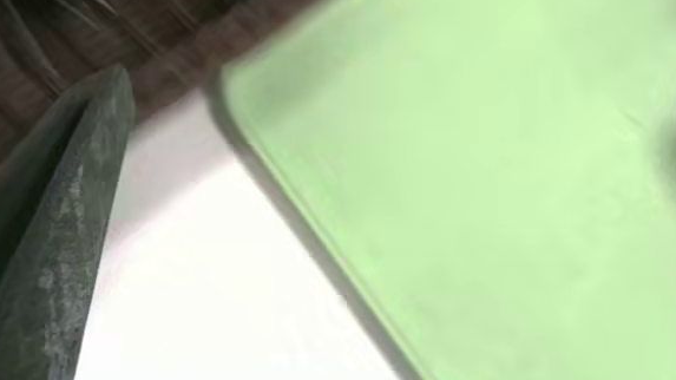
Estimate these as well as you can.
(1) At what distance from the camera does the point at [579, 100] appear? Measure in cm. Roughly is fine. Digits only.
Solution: 37
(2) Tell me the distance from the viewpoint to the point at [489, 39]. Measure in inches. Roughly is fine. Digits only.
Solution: 15
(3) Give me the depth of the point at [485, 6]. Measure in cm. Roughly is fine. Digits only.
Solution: 37
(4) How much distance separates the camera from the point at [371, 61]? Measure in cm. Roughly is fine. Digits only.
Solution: 37
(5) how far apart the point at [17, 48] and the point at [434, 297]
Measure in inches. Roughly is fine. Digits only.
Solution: 9
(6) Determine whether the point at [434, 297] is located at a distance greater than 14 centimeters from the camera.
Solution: Yep
